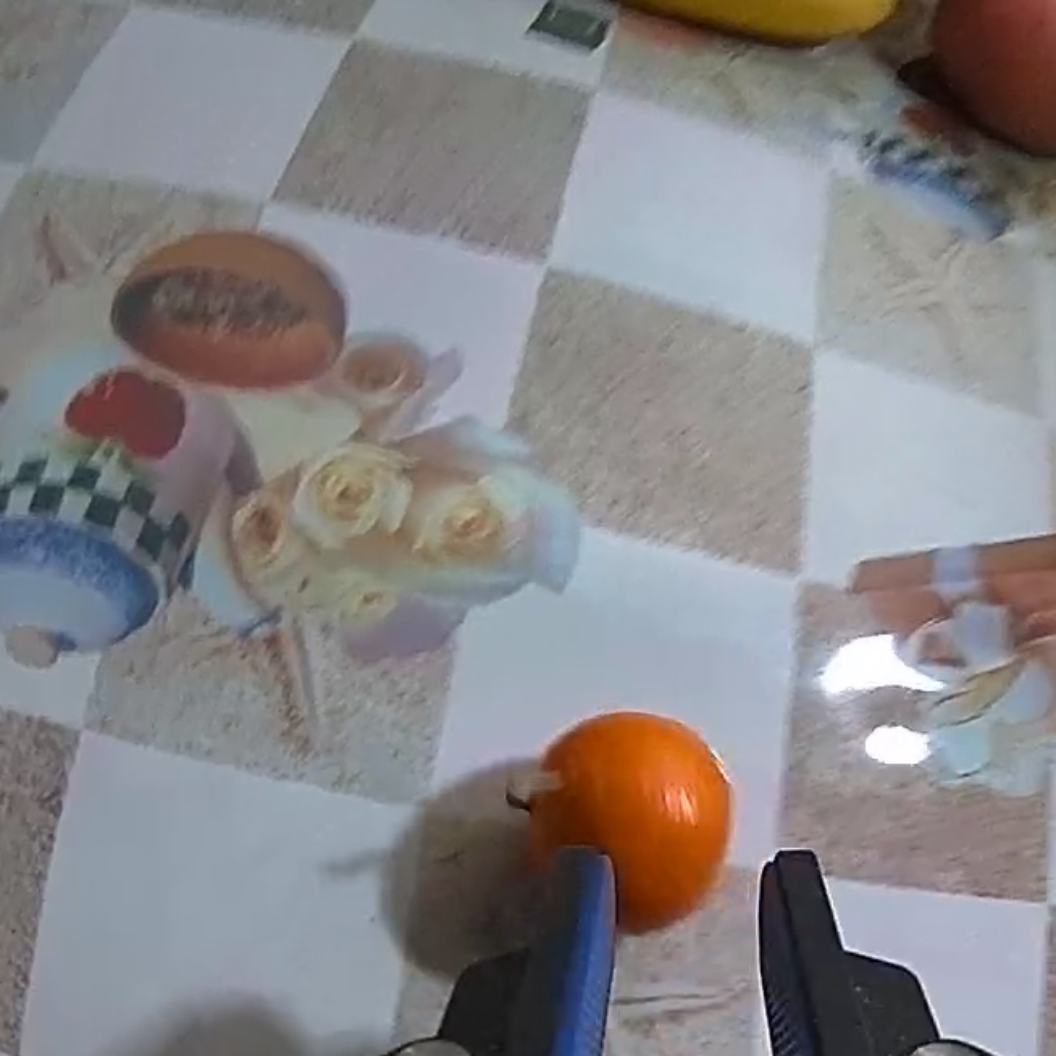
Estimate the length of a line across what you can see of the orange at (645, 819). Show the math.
Physical size: about 3.3 cm
Edge pixels: (551, 746), (717, 876)
Apparent size = sqrt((717 - 551)^2 + (876 - 746)^2) = 211 px
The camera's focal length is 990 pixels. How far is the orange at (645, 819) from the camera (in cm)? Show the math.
Depth = focal length * physical size / apparent size = 990 * 3.3 / 211 = 15.5 cm
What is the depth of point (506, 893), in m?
0.17
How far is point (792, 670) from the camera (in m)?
0.20
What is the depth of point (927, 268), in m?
0.25
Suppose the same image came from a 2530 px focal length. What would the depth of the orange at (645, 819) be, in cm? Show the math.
Depth = focal length * physical size / apparent size = 2530 * 3.3 / 211 = 39.6 cm
